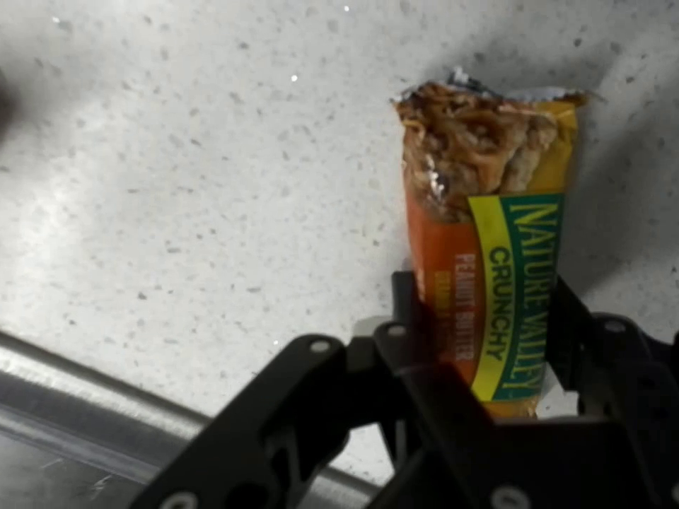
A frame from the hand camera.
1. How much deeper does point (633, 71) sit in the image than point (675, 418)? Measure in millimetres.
about 60mm
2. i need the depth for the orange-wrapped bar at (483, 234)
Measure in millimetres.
about 133mm
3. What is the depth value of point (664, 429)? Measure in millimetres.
about 78mm
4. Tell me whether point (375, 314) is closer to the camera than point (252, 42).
nope
